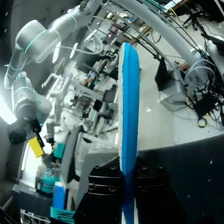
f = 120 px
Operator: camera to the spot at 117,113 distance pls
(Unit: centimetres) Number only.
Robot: 212.4
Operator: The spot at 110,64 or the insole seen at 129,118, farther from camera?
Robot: spot at 110,64
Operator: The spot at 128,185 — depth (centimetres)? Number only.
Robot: 8.0
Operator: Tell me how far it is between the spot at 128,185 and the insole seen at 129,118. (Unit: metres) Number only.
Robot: 0.055
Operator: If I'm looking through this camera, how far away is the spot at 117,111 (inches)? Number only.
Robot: 85.2
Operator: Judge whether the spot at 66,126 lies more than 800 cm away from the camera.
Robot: no
